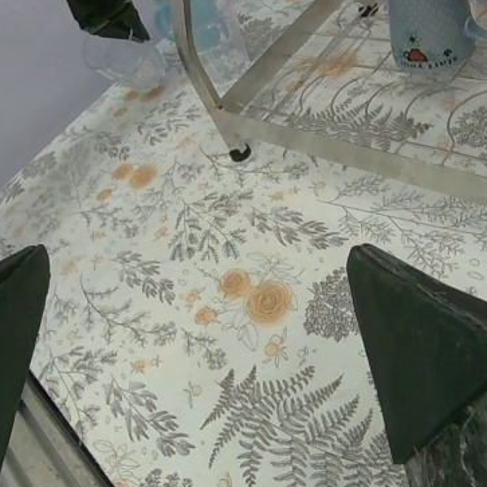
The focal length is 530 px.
With the grey-blue cup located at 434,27 as reference, answer right or left: where is the floral cloth located at 201,358 in the image? Format: JSON
=> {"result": "left"}
On the screen, to get to the floral cloth located at 201,358, which vertical direction does the grey-blue cup need to take? Format: JSON
=> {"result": "down"}
